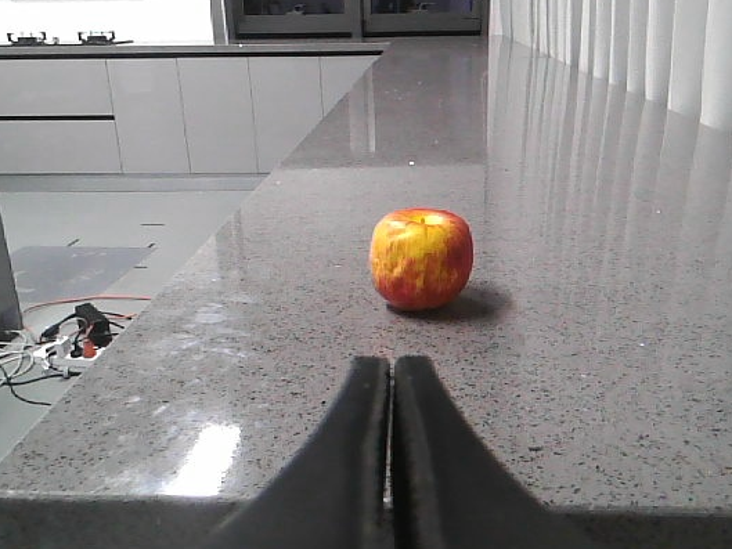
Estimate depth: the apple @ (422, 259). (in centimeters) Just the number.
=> 43.7
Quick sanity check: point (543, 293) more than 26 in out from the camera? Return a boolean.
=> False
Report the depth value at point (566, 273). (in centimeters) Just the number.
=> 52.6
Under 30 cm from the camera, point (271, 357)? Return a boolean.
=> False
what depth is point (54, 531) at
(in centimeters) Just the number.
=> 31.2
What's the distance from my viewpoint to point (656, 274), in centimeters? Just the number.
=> 51.7
